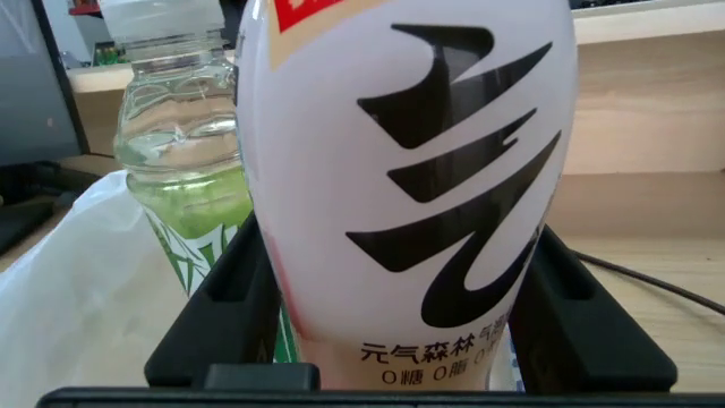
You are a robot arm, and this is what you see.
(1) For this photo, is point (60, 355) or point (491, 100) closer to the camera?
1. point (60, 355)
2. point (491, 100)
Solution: 2. point (491, 100)
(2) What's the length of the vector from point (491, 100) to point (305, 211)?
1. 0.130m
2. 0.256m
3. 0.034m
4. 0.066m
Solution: 3. 0.034m
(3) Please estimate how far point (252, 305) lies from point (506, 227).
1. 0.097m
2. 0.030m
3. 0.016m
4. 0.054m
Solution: 4. 0.054m
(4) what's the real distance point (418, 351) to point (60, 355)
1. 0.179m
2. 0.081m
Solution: 1. 0.179m
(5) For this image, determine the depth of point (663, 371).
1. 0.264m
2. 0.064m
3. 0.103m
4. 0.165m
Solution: 2. 0.064m
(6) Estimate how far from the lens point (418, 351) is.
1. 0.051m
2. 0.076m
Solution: 2. 0.076m
